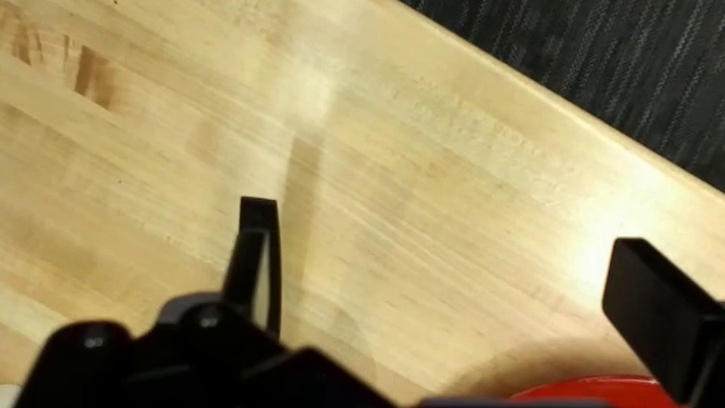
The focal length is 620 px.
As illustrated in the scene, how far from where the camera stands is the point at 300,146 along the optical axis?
0.347 metres

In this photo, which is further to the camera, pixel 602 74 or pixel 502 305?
pixel 602 74

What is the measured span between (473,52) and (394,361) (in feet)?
0.609

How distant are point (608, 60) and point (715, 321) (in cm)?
117.6

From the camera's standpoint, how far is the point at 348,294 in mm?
368

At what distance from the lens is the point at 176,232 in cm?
36.3

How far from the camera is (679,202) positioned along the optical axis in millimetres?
345

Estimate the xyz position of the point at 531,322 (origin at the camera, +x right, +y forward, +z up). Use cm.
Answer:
(9.7, 36.6, -6.8)

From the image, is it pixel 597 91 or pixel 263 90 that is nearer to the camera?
pixel 263 90

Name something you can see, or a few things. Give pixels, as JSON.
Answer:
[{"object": "red plate", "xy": [600, 390]}]

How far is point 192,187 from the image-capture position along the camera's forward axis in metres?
0.356

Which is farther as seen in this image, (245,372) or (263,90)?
(263,90)

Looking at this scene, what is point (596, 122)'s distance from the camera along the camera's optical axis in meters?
0.338

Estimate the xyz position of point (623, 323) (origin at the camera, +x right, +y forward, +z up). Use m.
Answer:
(0.064, 0.158, -0.029)

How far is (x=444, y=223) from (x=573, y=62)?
0.960m

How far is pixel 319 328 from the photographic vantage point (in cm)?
37.5

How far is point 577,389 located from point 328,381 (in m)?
0.298

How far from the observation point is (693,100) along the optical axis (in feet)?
3.949
